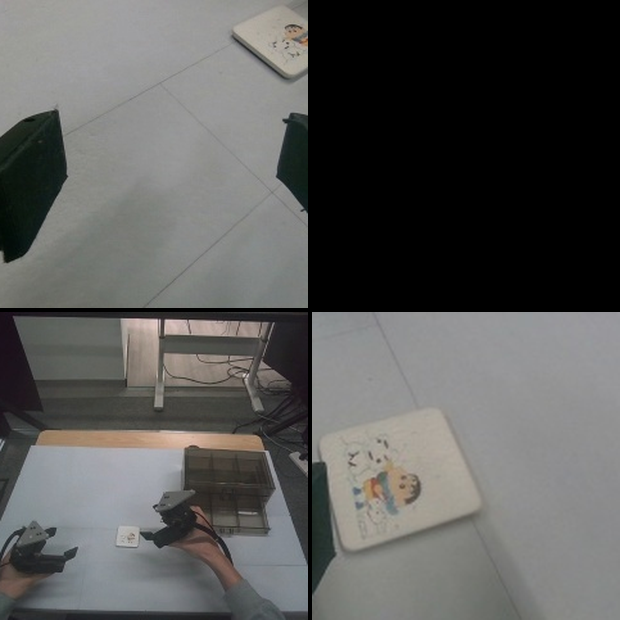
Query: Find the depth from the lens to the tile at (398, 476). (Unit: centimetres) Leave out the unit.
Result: 16.9
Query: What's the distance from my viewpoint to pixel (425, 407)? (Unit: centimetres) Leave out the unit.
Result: 19.7
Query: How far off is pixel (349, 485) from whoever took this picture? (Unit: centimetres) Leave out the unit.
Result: 16.6
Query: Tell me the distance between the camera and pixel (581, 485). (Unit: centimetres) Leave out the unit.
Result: 17.9
